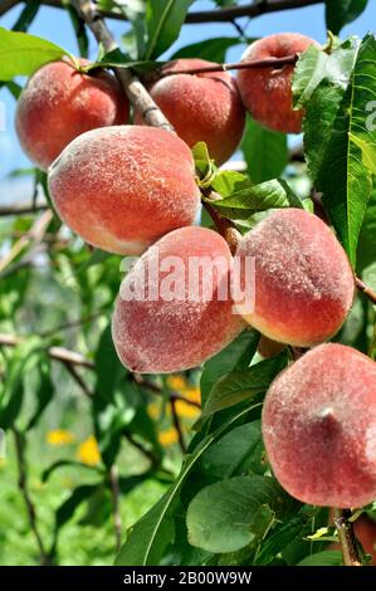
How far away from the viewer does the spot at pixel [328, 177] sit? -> Approximately 70.4 cm
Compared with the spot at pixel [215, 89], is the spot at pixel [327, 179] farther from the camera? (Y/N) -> N
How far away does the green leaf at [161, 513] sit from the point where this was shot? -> Approximately 73.2 cm
